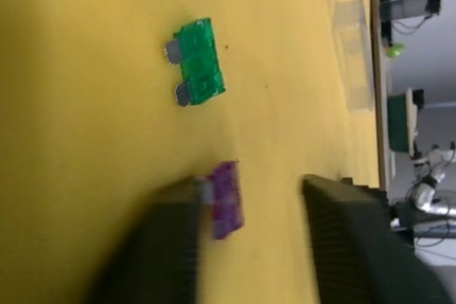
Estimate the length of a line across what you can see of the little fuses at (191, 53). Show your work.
True size ≈ 1.9 cm
Endpoints: (185, 24), (203, 103)
Apparent size = sqrt((203 - 185)^2 + (103 - 24)^2) = 81 px
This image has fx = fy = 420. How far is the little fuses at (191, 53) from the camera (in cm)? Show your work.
Distance = focal length * true size / apparent size = 420 * 1.9 / 81 = 9.9 cm
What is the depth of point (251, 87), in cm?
14.0
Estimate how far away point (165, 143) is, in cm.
9.1
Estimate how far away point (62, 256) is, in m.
0.063
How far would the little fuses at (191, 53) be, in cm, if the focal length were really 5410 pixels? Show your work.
Distance = focal length * true size / apparent size = 5410 * 1.9 / 81 = 126.9 cm
